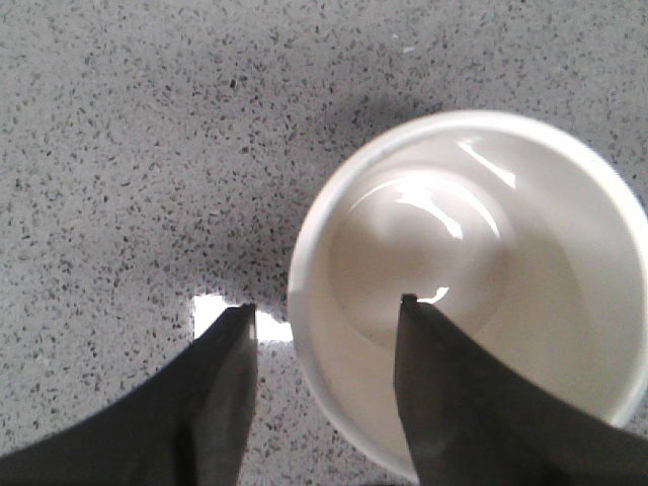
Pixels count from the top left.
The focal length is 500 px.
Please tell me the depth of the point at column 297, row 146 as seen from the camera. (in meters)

0.212 m.

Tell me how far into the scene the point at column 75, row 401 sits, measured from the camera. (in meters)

0.213 m.

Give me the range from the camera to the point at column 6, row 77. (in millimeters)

213 mm.

